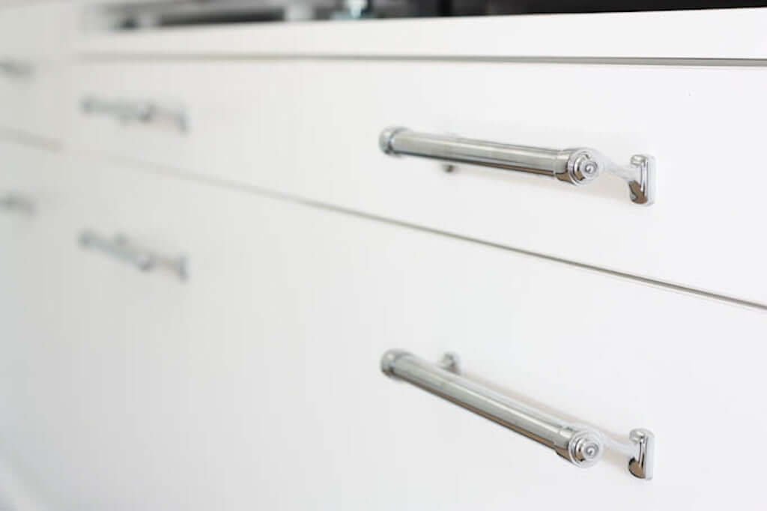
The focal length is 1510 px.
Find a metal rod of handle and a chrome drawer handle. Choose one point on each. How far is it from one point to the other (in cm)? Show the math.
Metal rod of handle: pixel (517, 414), depth ≈ 68.7 cm
Chrome drawer handle: pixel (523, 159), depth ≈ 66.4 cm
Difference in the image plane ≈ 11.5 cm
Depth difference = 68.7 - 66.4 = 2.3 cm
Distance = sqrt(difference in the image plane^2 + depth difference^2) = sqrt(11.5^2 + 2.3^2) = 11.7 cm
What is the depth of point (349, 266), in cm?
82.5
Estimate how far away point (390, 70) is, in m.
0.78
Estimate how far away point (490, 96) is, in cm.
71.4
